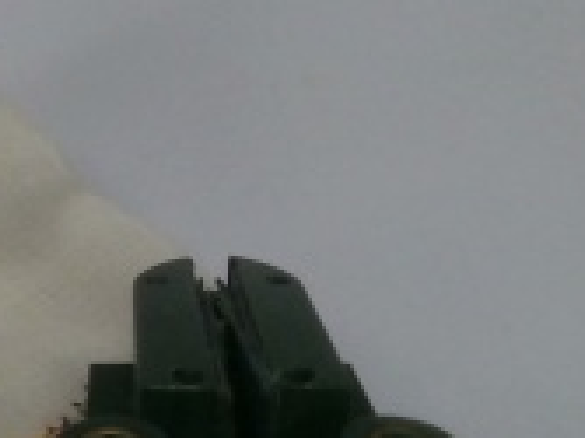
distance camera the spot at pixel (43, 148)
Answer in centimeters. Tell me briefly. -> 14.2 centimetres.
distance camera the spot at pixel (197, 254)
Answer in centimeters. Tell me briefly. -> 13.9 centimetres.
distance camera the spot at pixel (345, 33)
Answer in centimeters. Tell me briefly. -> 17.3 centimetres.
